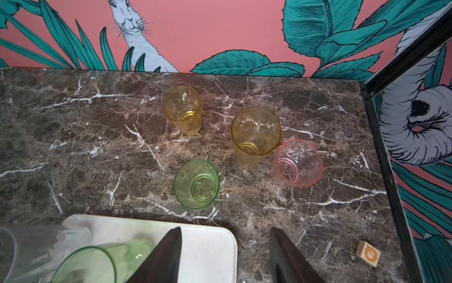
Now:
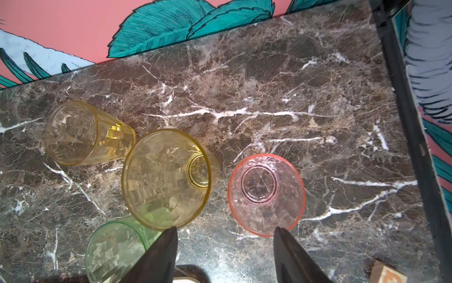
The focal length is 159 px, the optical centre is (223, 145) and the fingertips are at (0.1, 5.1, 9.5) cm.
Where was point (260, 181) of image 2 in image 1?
[285, 170]
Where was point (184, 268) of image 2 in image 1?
[220, 223]
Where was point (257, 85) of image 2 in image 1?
[289, 111]
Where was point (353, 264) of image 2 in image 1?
[344, 241]
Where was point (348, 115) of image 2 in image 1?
[345, 142]
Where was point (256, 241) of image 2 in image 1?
[277, 212]
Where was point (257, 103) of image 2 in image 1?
[288, 122]
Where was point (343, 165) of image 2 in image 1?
[341, 172]
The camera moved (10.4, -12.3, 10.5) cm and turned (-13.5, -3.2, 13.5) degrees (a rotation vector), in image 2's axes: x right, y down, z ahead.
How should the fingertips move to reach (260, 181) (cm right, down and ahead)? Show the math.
Match in image 1: (285, 170)
Lens distortion: small
Without the rotation = (285, 170) rotated by (13.5, 3.2, -13.5) degrees = (295, 116)
Parallax in y = 116 - 181 = -65 px
Pixels from centre = 116 - 145 = -29 px
Depth = (focal length * move down - pixels from centre * move ahead) / parallax = (159 * (-12.3) - (-29) * 10.5) / (-65) = (-1955.7 - (-304.5)) / (-65) = -1651.2 / (-65) = 25.4 cm
Right of the camera ≈ 5.9 cm
Down from the camera ≈ 5.3 cm
From the fingertips = (right, down, depth) - fingertips = (5.9, 5.3, 25.4) - (0.1, 5.1, 9.5) = (5.8, 0.2, 15.9) cm
Would the fingertips close on that exact spot? no
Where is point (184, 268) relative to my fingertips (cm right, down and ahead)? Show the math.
Match in image 1: (220, 223)
Lens distortion: small
Without the rotation = (220, 223) rotated by (13.5, 3.2, -13.5) degrees = (241, 179)
Parallax in y = 179 - 268 = -89 px
Pixels from centre = 179 - 145 = 34 px
Depth = (focal length * move down - pixels from centre * move ahead) / parallax = (159 * (-12.3) - 34 * 10.5) / (-89) = (-1955.7 - 357) / (-89) = -2312.7 / (-89) = 26.0 cm
Right of the camera ≈ -6.4 cm
Down from the camera ≈ 18.7 cm
From the fingertips = (right, down, depth) - fingertips = (-6.4, 18.7, 26.0) - (0.1, 5.1, 9.5) = (-6.5, 13.6, 16.5) cm
Would the fingertips close on that exact spot? no
